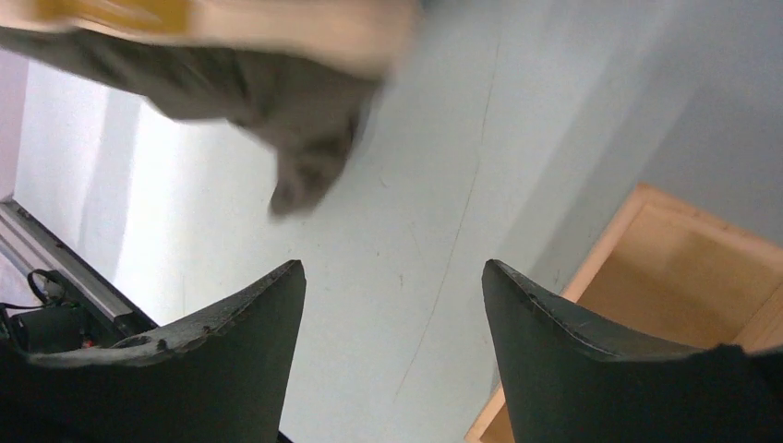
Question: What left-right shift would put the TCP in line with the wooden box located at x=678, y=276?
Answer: right 150 mm

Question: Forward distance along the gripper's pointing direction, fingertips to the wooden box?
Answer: 29 mm

